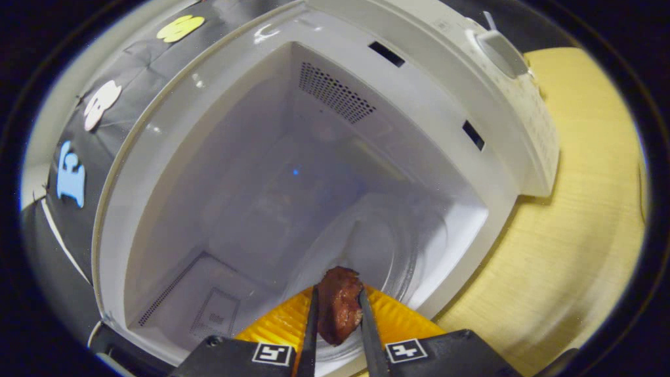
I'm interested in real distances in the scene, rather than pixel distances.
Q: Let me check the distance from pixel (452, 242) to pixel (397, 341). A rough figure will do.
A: Looks like 8 cm.
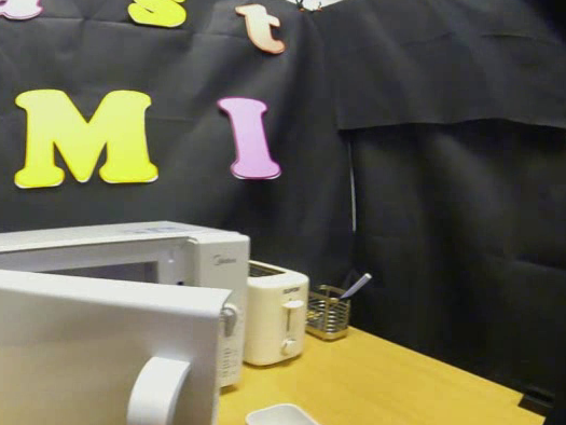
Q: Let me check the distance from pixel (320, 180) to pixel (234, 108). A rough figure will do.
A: Looks like 38 cm.
